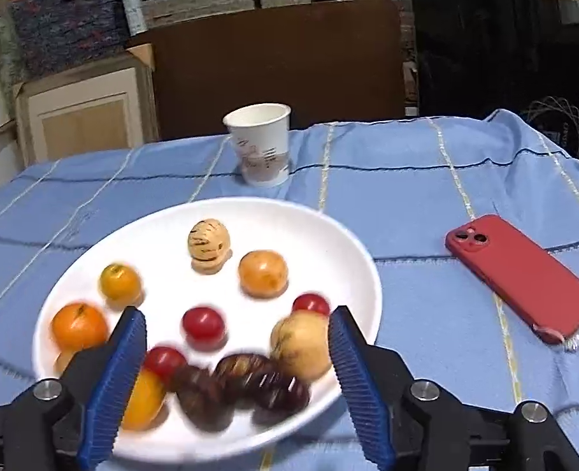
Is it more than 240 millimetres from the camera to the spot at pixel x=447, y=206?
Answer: yes
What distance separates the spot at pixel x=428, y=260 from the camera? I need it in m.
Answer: It's 0.325 metres away.
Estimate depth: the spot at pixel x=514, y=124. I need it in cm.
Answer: Approximately 48.6 centimetres.
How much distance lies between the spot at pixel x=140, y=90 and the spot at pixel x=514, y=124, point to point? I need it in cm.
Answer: Close to 113.0 centimetres.
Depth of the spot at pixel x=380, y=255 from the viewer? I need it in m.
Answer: Maybe 0.339 metres.
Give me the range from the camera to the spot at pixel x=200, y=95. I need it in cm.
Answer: That's 121.3 centimetres.
